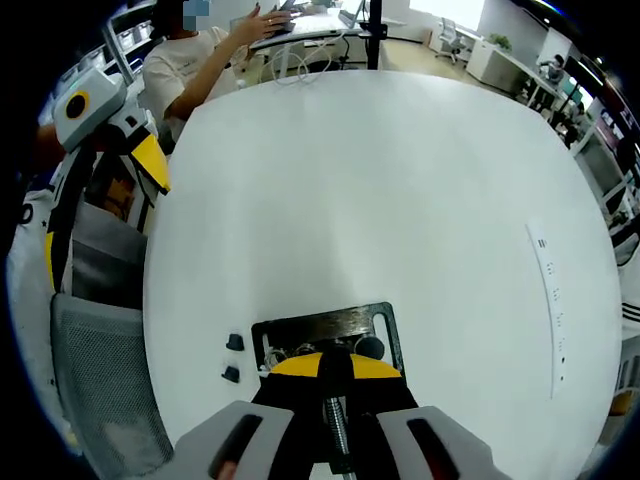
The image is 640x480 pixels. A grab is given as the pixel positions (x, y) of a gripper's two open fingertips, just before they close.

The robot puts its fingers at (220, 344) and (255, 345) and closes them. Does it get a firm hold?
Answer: Yes

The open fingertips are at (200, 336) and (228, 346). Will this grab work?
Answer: No

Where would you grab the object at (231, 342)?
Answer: [[235, 324], [239, 360]]

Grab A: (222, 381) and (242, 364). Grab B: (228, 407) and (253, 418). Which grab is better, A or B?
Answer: A

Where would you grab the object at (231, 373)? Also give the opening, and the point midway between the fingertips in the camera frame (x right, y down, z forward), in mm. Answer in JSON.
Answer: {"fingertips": [[214, 369], [253, 379]], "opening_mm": 47, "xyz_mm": [-101, 124, 178]}

